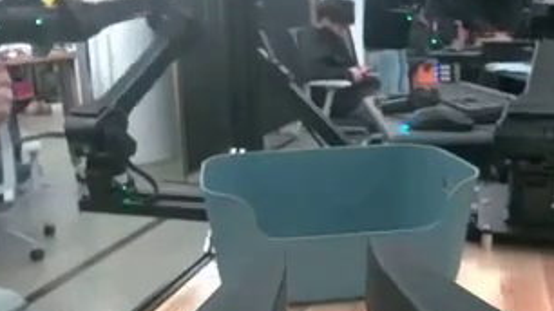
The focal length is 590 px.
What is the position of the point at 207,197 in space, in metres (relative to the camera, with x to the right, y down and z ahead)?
(-0.065, 0.039, 0.544)

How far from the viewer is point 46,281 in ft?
8.920

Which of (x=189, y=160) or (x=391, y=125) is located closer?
(x=391, y=125)

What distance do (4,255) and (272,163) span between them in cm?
277.5

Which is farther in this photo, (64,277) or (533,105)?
(64,277)

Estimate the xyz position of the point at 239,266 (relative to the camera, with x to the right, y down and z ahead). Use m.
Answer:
(-0.035, 0.106, 0.559)

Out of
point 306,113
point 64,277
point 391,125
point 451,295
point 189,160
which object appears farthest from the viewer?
point 189,160

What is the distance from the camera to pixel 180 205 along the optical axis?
0.870 metres

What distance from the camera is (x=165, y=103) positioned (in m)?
4.504

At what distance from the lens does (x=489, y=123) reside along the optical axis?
1124 millimetres

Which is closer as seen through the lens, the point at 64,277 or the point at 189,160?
the point at 64,277

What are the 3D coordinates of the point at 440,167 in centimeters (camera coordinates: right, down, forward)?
(18.4, 1.3, 66.2)

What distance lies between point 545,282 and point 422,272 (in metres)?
0.582

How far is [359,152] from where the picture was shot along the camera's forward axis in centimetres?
71.2

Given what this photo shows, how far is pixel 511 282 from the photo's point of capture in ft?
1.987

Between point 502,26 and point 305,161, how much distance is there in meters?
0.295

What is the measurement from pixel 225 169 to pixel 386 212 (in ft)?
0.670

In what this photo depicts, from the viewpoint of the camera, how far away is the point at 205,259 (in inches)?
27.49

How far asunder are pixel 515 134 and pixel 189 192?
48.7cm

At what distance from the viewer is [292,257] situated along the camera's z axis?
21.61 inches

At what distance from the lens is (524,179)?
0.704m

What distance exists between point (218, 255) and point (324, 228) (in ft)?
0.615

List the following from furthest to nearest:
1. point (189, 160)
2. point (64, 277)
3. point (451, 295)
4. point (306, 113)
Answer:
point (189, 160) → point (64, 277) → point (306, 113) → point (451, 295)
